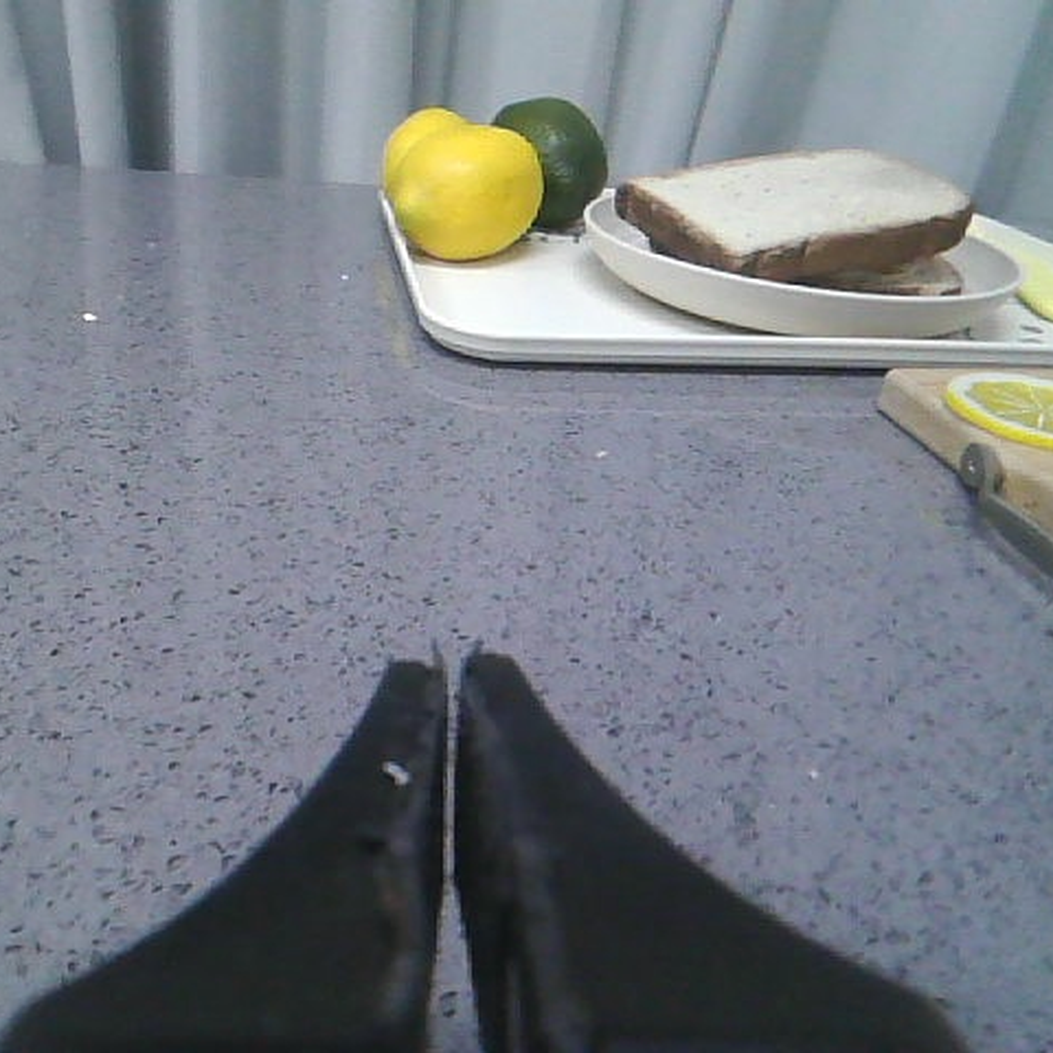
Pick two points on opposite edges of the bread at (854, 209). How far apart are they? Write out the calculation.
Actual size ≈ 14.1 cm
Opposite edges: (644, 231), (969, 197)
Size in the image = √((969 - 644)² + (231 - 197)²) = 327 px
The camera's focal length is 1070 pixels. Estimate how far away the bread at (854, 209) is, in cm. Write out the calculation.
Distance = focal length × actual size / size in the image = 1070 × 14.1 / 327 = 46.1 cm
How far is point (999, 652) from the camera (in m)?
0.266
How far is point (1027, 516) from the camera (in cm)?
31.0
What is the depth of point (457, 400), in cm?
38.8
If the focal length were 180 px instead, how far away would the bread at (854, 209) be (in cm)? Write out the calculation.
Distance = focal length × actual size / size in the image = 180 × 14.1 / 327 = 7.8 cm
